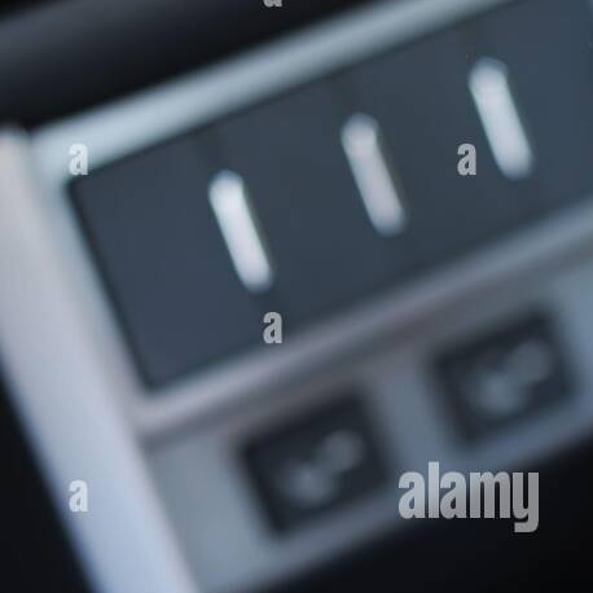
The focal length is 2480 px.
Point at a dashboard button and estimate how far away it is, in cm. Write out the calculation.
Location: (166, 259)
Opposite edges: (131, 156), (201, 364)
Apparent size = sqrt((201 - 131)^2 + (364 - 156)^2) = 219 px
Real size ≈ 4.5 cm
Distance from the camera = focal length * real size / apparent size = 2480 * 4.5 / 219 = 51.0 cm
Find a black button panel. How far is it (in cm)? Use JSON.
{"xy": [355, 179], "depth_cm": 51.1}
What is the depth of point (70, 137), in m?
0.49
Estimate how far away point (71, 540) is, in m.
0.51
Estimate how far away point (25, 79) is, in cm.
48.6
